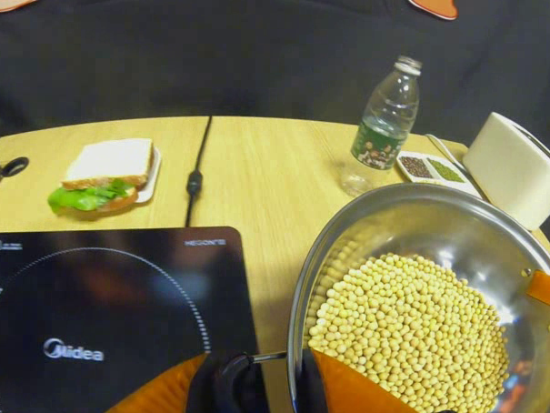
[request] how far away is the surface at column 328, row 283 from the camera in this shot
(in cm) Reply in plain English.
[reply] The camera is separated from the surface at column 328, row 283 by 19.7 cm.
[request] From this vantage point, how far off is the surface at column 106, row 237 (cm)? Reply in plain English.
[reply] The depth of the surface at column 106, row 237 is 23.5 cm.
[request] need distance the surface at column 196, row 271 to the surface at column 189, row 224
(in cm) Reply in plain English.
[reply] The estimated distance from the surface at column 189, row 224 to the surface at column 196, row 271 is 9.1 cm.
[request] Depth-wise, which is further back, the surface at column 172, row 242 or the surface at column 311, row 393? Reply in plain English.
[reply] Comparing how far the surface at column 172, row 242 and the surface at column 311, row 393 are from the camera, the farther is the surface at column 172, row 242.
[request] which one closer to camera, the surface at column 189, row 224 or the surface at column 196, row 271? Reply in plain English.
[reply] Of the surface at column 189, row 224 and the surface at column 196, row 271, nearest the camera position is the surface at column 196, row 271.
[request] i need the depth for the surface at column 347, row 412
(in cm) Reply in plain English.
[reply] The camera sees the surface at column 347, row 412 at a depth of 7.3 cm.
